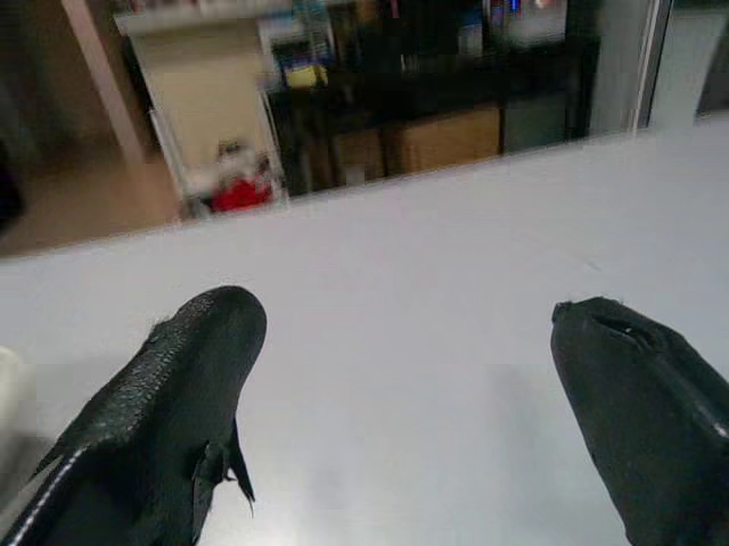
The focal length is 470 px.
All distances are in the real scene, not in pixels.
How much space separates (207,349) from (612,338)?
68 millimetres

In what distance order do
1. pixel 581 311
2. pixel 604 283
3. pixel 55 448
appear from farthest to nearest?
pixel 604 283, pixel 581 311, pixel 55 448

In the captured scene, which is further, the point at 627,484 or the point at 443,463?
the point at 443,463

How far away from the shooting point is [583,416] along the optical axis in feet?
0.297

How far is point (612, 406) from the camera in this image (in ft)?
0.263

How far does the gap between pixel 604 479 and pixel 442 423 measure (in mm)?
197

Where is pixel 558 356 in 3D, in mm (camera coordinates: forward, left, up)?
(103, -42, -18)

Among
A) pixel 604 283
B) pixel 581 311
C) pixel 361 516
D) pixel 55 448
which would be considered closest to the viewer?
pixel 55 448

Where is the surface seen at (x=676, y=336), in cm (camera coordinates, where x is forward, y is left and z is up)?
(7.6, -5.0, -1.0)

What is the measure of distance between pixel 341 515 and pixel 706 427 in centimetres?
20.8

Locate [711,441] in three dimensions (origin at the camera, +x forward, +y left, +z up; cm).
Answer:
(6.4, -4.7, -2.3)

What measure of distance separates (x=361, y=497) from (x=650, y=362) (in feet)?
0.674

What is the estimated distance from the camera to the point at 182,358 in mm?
69

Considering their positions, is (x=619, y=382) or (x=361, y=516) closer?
(x=619, y=382)

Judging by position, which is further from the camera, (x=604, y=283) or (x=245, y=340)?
(x=604, y=283)

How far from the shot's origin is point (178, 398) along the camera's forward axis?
2.57 inches

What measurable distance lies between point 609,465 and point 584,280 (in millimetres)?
334

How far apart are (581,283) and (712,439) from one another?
13.46 inches

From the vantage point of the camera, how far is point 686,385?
2.61 inches

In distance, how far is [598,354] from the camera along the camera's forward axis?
0.084 metres

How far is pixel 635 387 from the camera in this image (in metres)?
0.074

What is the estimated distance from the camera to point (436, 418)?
28.2 cm

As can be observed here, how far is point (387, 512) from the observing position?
23.3 centimetres
